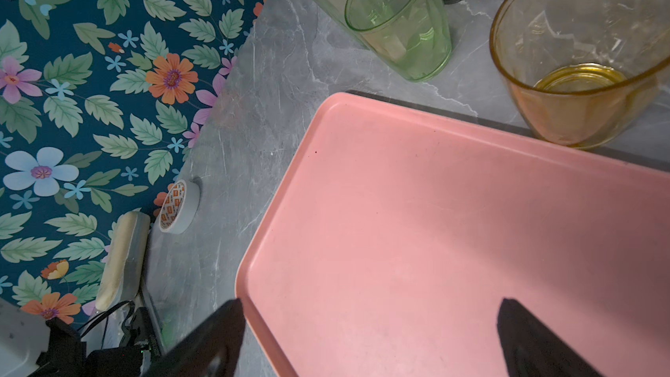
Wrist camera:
how much distance between gripper fingers and the salmon-pink tray at (428, 216)
a. 4.5 cm
b. 8.1 cm
c. 14.6 cm
d. 2.5 cm
c
